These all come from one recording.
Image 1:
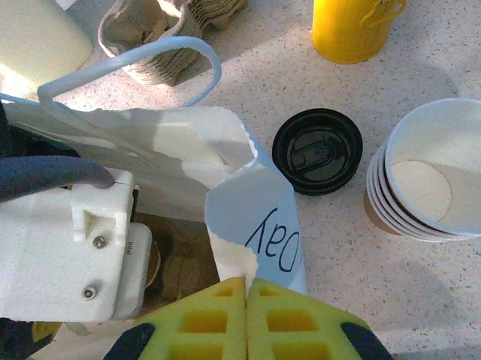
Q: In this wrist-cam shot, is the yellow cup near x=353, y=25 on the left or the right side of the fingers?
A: right
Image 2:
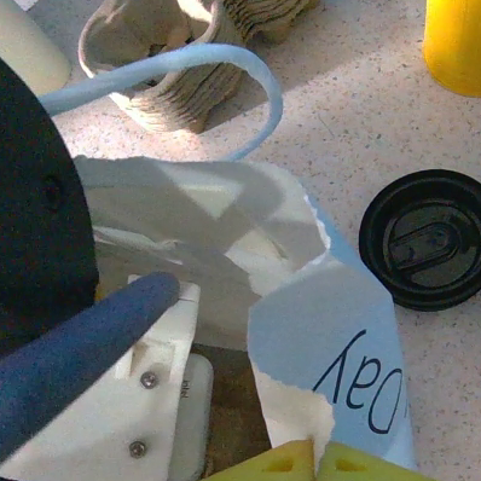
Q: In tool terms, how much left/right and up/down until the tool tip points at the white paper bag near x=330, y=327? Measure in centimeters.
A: right: 0.4 / up: 1.9
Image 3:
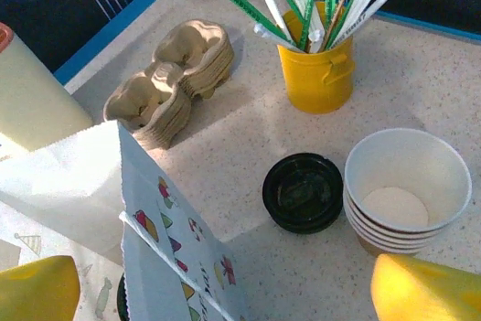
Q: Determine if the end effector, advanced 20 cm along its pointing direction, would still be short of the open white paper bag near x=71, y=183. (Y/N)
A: N
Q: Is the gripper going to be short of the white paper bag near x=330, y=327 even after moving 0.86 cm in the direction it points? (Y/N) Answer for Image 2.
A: Y
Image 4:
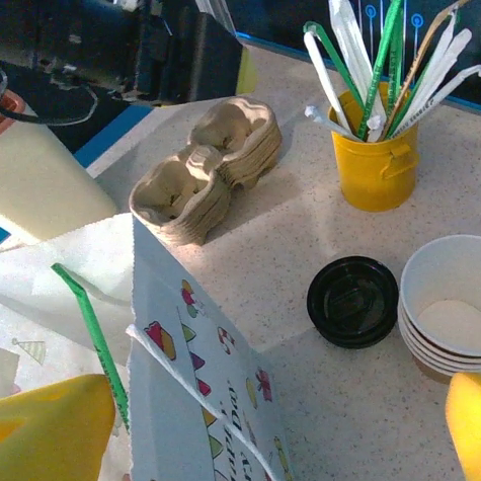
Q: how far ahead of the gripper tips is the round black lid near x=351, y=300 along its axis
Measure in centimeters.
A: 26.8
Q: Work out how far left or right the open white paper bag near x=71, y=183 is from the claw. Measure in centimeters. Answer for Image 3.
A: left: 10.4
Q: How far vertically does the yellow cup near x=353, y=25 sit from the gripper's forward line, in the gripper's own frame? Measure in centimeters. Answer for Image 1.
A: up: 8.5
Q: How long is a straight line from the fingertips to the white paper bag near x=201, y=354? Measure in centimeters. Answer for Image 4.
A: 13.6
